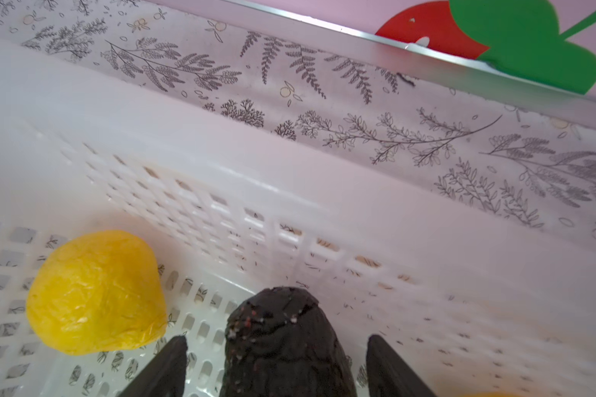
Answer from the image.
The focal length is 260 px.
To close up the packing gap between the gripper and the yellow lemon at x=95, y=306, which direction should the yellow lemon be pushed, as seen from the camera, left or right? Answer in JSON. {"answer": "right"}
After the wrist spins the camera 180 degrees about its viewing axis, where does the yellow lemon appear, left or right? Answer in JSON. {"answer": "right"}
